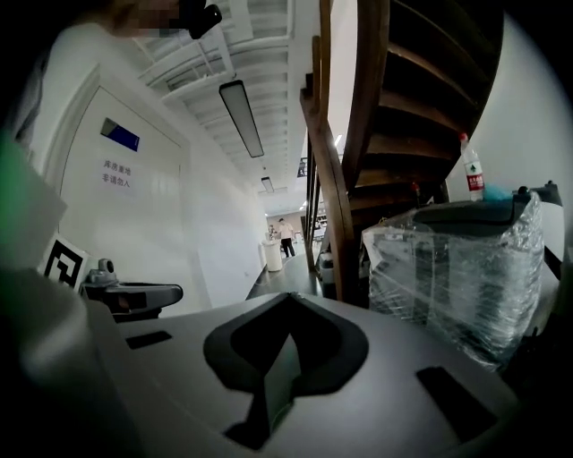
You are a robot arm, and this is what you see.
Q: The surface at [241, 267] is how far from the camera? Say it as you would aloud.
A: two hundred ten centimetres
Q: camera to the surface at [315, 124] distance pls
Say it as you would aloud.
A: ninety-four centimetres
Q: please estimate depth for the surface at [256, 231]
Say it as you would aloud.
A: three hundred fifty-nine centimetres
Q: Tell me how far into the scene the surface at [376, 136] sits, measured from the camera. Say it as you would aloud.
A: sixty-eight centimetres
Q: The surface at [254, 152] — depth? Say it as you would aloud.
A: one hundred seventy-five centimetres
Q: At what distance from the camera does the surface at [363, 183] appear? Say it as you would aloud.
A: ninety centimetres
